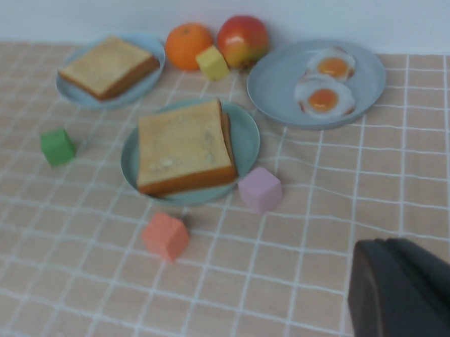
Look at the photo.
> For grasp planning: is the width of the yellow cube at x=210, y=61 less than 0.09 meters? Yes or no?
yes
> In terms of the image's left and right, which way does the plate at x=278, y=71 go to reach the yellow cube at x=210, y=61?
left
